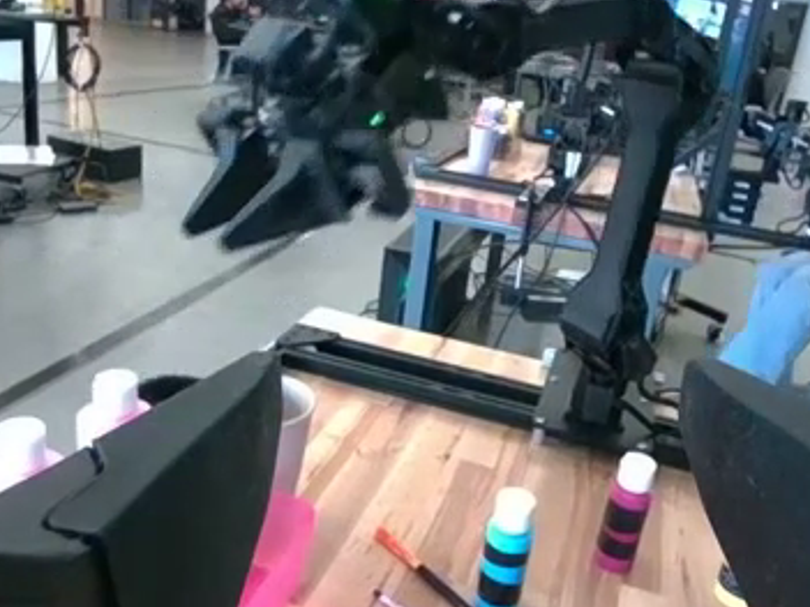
**Relative to my fingertips, how far to the side is the pink white-capped bottle near (24, 455)?**
About 23.7 cm left, I think.

**Depth estimate for the pink white-capped bottle near (24, 455), please.**
It's roughly 42.4 cm from the lens.

**To aim straight at the pink white-capped bottle near (24, 455), how far up or down in the gripper frame should the gripper travel?**
It's 18.7 cm down.

